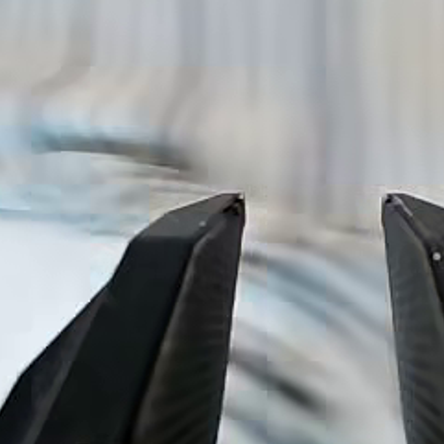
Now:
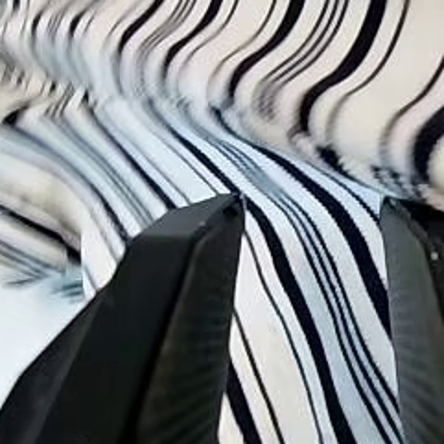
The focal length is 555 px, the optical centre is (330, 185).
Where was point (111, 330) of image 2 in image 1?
on the gripper
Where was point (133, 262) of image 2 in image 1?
on the gripper
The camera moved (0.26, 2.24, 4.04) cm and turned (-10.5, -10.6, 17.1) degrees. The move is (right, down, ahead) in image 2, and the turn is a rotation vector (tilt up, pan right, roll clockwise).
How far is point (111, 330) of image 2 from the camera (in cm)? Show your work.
Match in image 1: it moves with the camera, so can't triangulate
Depth ≈ 6.2 cm
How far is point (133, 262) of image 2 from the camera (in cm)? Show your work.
Match in image 1: it moves with the camera, so can't triangulate
Depth ≈ 7.2 cm
